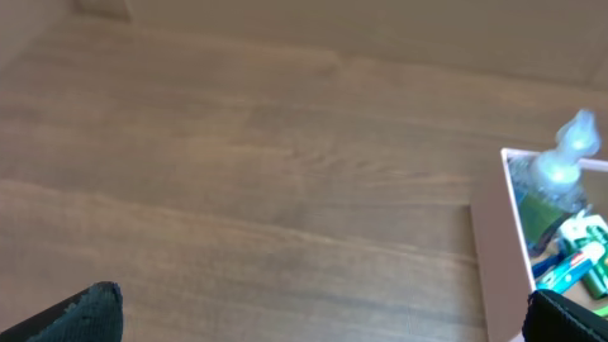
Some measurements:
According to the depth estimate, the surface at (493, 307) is 40.4cm from the camera.
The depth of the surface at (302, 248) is 46.6cm.
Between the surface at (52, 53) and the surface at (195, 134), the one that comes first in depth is the surface at (195, 134).
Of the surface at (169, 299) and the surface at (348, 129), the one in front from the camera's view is the surface at (169, 299).
